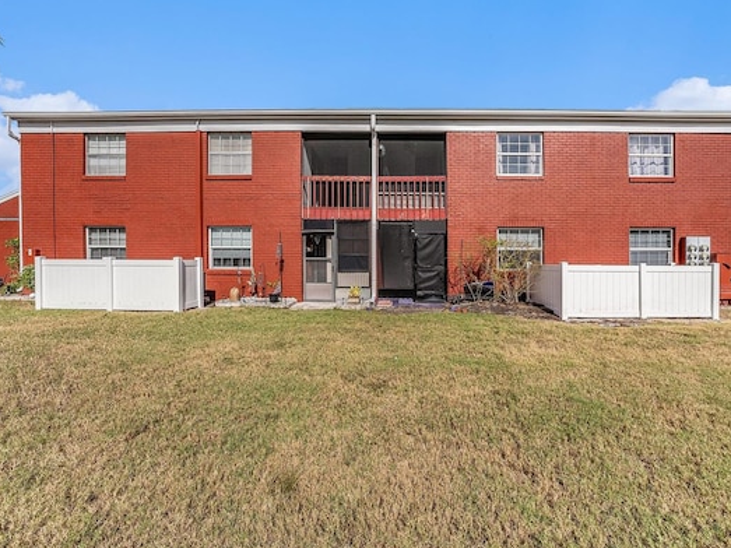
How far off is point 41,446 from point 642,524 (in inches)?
194

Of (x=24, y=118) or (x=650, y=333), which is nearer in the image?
(x=650, y=333)

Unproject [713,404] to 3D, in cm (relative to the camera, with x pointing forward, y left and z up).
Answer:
(439, -384, -144)

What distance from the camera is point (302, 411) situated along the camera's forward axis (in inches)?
176

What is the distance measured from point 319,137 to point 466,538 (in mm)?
12878

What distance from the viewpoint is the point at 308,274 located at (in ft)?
43.6

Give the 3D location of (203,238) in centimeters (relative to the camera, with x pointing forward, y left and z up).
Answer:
(1342, 495, 111)

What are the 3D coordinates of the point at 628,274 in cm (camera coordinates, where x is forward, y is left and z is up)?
(925, -604, -1)

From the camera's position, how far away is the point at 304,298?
13.3 metres

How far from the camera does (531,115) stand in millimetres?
12290

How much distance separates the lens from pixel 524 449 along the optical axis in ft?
11.9

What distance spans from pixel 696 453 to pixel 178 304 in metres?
10.7

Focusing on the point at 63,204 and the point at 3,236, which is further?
the point at 3,236

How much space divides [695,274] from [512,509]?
362 inches

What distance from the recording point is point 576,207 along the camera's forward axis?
40.9 feet

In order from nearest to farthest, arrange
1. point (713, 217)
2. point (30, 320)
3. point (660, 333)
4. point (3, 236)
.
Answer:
point (660, 333) → point (30, 320) → point (713, 217) → point (3, 236)

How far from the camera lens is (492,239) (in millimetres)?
12390

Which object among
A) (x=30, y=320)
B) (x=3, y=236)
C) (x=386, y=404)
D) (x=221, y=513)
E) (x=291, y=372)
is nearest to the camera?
(x=221, y=513)

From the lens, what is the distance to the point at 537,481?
10.5ft

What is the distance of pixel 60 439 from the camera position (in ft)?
13.5

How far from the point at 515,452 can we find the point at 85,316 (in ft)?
32.5

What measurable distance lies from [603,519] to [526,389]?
7.09ft
